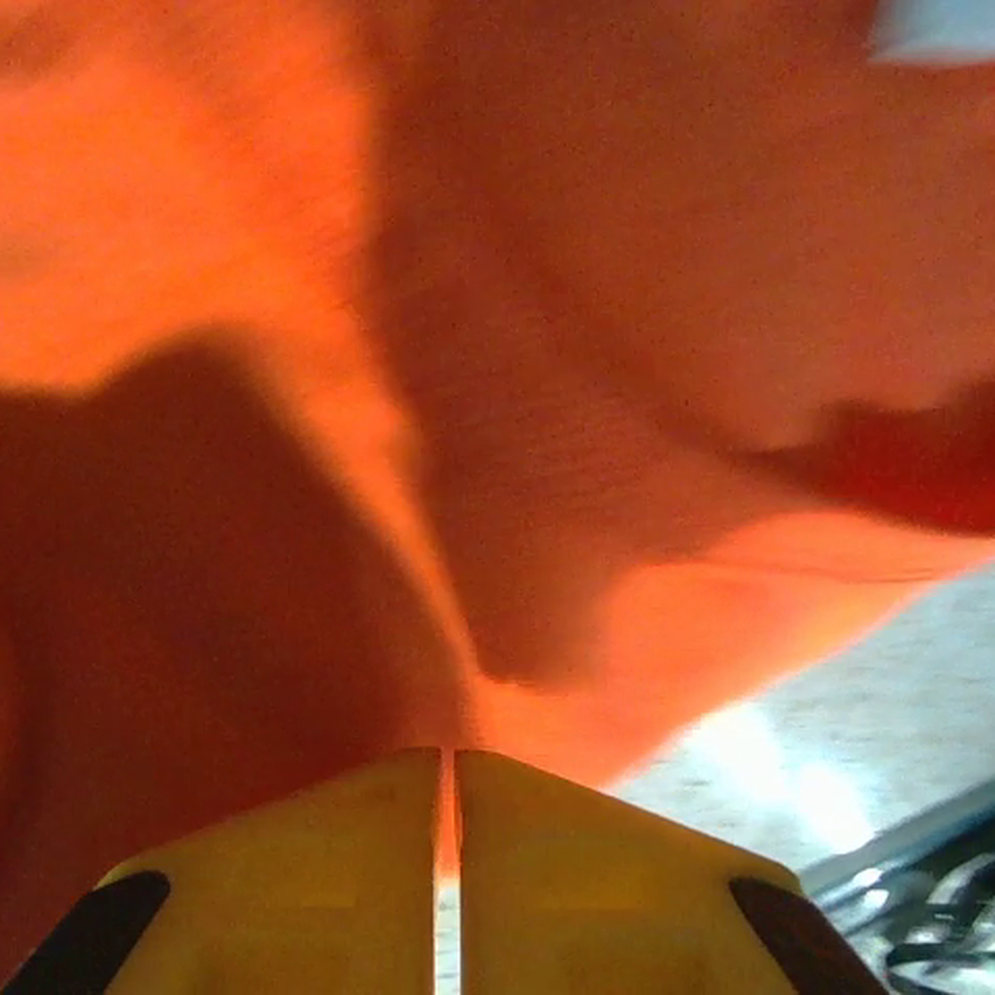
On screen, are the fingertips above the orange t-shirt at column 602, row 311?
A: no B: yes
A: no
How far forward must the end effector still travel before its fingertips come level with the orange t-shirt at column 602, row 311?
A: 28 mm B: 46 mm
B: 46 mm
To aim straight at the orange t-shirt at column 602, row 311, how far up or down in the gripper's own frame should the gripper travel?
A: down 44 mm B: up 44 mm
B: up 44 mm
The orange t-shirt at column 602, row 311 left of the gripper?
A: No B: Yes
A: No
